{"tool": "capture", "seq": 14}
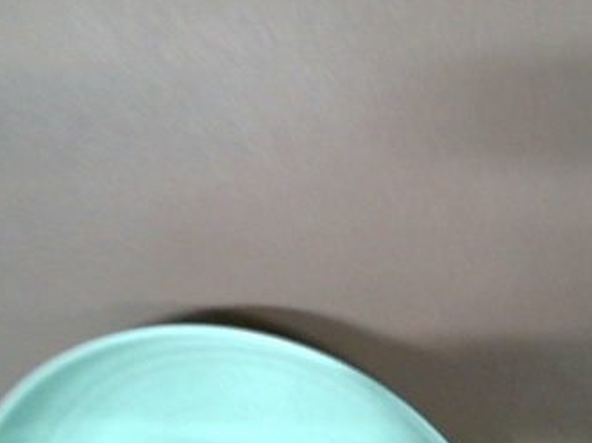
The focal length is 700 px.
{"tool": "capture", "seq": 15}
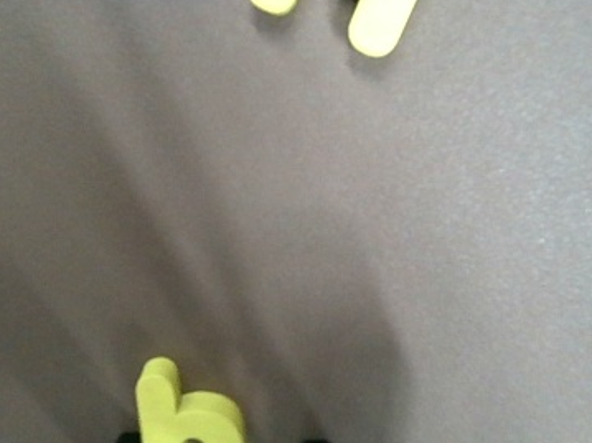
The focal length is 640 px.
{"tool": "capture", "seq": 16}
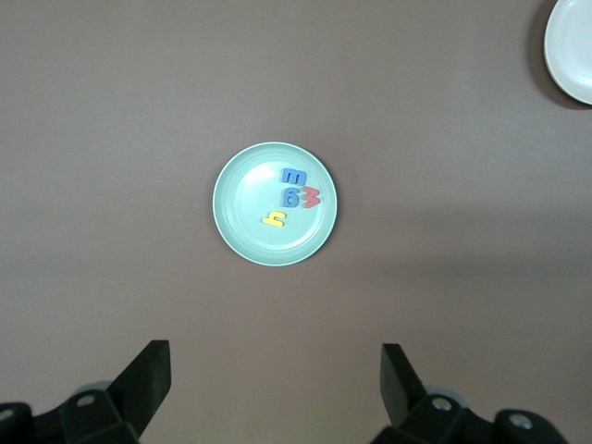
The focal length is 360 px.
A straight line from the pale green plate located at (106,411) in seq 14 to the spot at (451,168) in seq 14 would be 15cm long.
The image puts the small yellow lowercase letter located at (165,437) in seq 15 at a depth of 14cm.
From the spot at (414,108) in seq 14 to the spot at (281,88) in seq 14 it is 4cm.
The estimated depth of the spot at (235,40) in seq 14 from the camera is 22cm.
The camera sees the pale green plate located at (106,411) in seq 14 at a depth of 25cm.
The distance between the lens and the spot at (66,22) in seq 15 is 12cm.
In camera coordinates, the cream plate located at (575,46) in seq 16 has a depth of 53cm.
